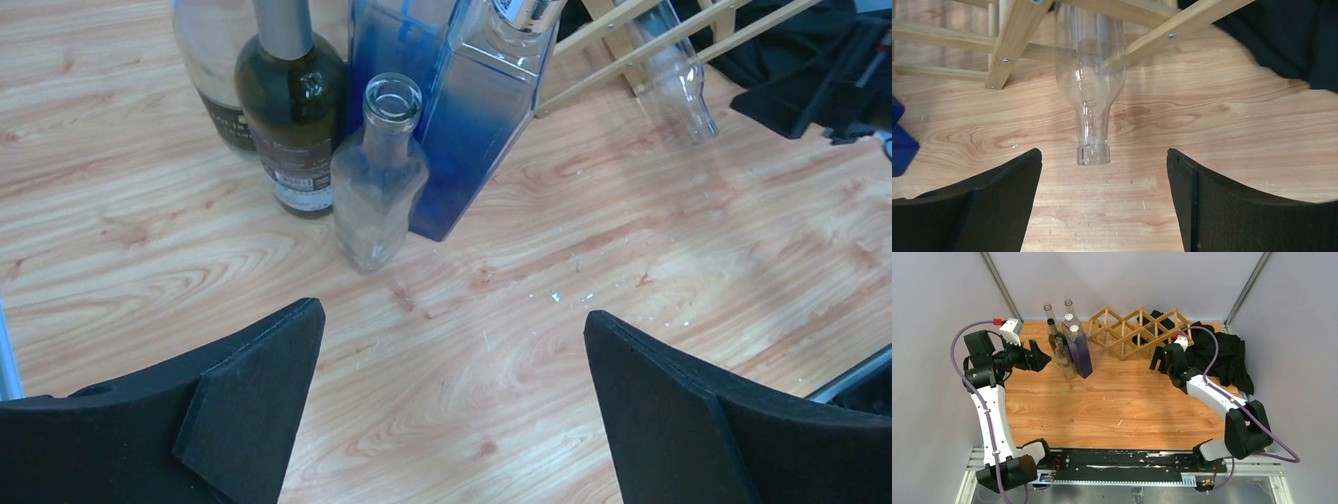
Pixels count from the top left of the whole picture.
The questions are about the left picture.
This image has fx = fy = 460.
[request] Is the standing bottles at [379, 168] to the gripper's left or to its right?
[reply] Left
[request] Forward distance along the approach axis, fingertips to the standing bottles at [379, 168]?
[reply] 13.3 centimetres
